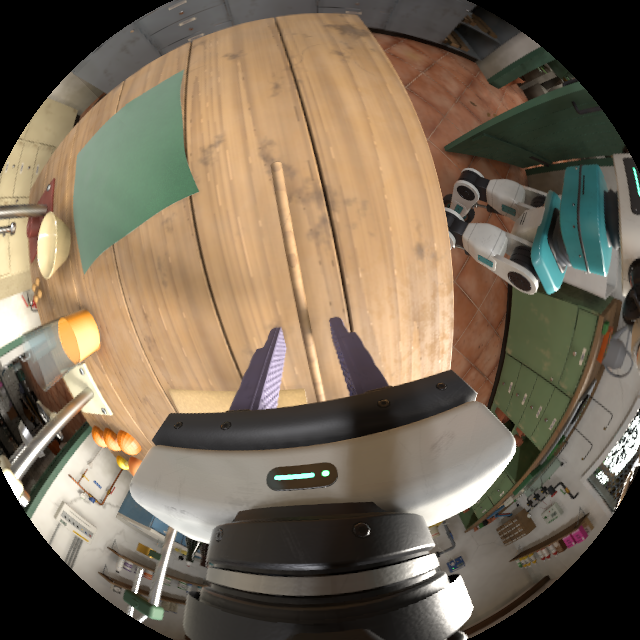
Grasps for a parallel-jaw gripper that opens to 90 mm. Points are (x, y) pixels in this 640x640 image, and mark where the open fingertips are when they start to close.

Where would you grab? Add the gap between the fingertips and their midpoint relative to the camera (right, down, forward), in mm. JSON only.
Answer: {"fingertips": [[284, 290], [315, 285]], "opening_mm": 32, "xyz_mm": [-21, -33, 213]}

